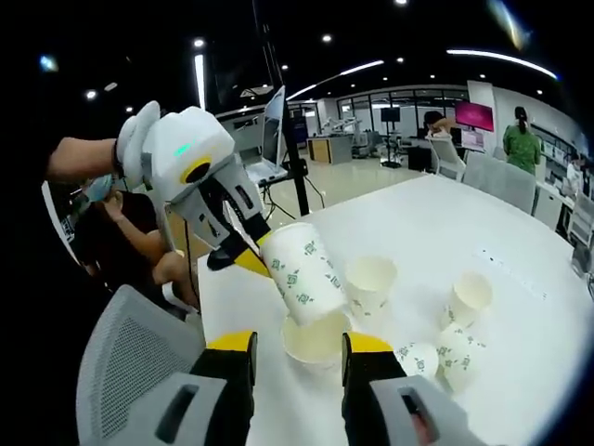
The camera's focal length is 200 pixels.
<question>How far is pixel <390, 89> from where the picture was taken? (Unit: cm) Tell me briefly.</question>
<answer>From where the picture was taken, pixel <390, 89> is about 371.0 cm away.</answer>
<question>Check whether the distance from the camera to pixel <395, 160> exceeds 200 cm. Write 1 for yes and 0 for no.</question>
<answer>1</answer>
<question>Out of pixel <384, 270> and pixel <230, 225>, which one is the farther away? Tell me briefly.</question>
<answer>Out of pixel <384, 270> and pixel <230, 225>, the one further from the camera is pixel <384, 270>.</answer>
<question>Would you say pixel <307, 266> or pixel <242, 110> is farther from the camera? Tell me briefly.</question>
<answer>Of pixel <307, 266> and pixel <242, 110>, the camera is farther from pixel <242, 110>.</answer>
